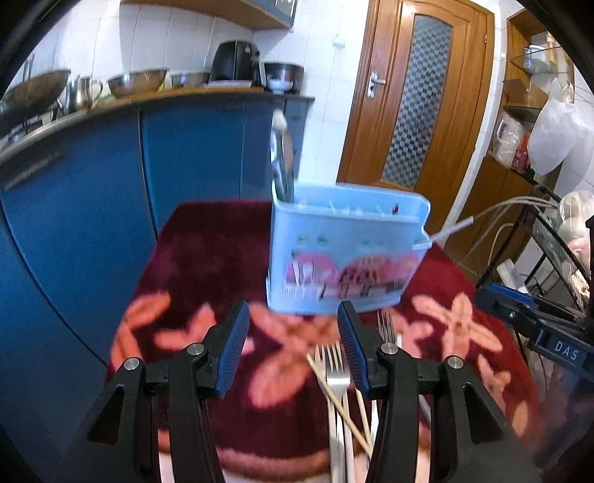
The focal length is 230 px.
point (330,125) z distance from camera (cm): 140.3
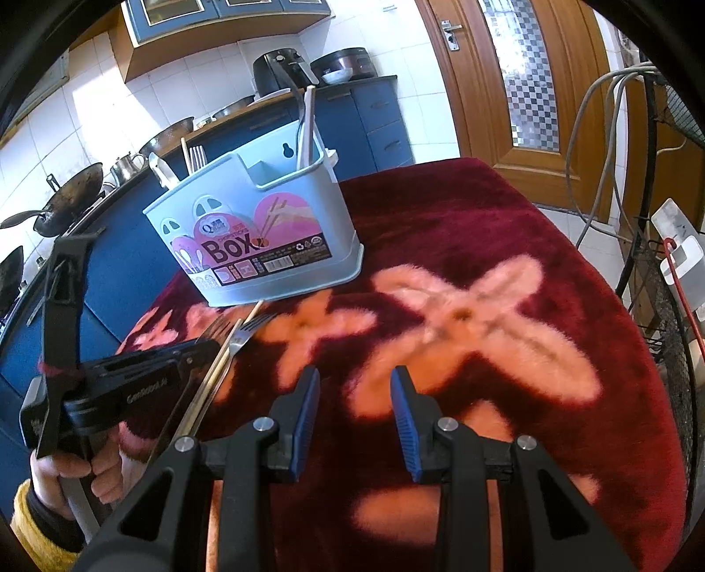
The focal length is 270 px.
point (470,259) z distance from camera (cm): 20.9
